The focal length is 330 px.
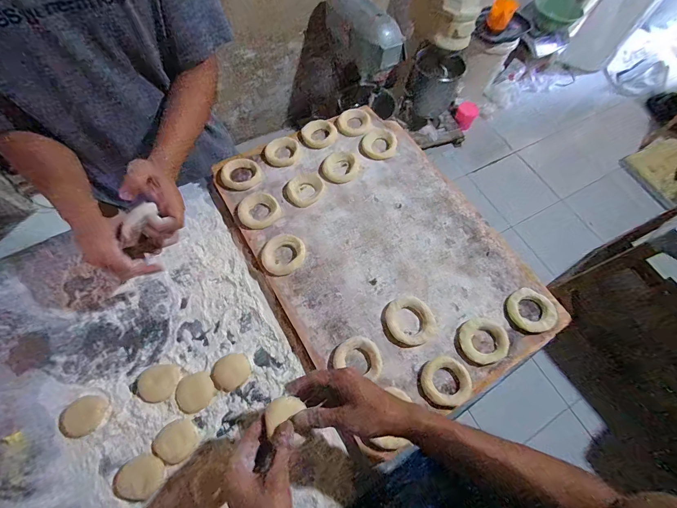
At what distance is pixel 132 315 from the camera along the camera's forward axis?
1.808ft

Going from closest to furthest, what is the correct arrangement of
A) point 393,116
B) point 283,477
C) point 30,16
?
1. point 283,477
2. point 30,16
3. point 393,116

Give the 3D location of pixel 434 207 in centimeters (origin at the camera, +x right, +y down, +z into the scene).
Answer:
(19.2, -9.3, 65.2)

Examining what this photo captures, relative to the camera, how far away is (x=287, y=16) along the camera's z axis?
1479 mm

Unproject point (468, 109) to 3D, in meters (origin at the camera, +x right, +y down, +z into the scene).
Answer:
(0.792, -0.879, 1.990)

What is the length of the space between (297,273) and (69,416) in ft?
1.282

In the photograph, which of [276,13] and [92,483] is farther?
[276,13]

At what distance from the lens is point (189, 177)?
27.11 inches

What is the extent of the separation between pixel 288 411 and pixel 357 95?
1.574m

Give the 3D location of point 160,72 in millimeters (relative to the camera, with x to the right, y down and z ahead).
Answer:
(-306, -311, 562)

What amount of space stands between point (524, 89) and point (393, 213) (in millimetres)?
2237

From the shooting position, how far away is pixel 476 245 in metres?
0.623

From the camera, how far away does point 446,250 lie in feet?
2.020

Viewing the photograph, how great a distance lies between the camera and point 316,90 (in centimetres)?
170.2

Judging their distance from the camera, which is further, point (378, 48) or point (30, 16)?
point (378, 48)

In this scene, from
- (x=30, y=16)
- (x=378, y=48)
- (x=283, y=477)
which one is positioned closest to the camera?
(x=283, y=477)

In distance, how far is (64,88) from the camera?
0.500 metres

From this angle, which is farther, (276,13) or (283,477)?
(276,13)

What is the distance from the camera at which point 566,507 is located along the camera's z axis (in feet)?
1.091

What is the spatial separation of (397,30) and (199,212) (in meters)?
1.152

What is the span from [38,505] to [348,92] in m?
1.720

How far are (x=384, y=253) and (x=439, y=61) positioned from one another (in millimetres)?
1492

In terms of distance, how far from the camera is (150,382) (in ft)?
1.653
